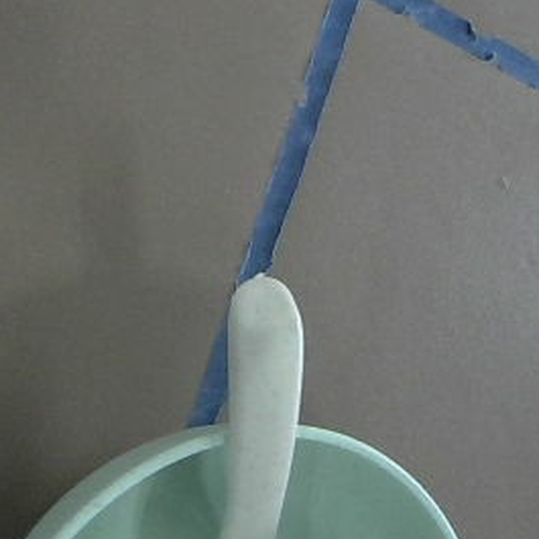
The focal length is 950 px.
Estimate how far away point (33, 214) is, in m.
0.259
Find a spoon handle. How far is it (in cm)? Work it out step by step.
Location: (265, 328)
Opposite edges: (231, 419), (296, 422)
Apparent size = sqrt((296 - 231)**2 + (422 - 419)**2) = 65 px
Physical size ~ 1.6 cm
Depth = focal length * physical size / apparent size = 950 * 1.6 / 65 = 23.4 cm
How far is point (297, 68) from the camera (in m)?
0.296
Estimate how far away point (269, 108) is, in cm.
29.1
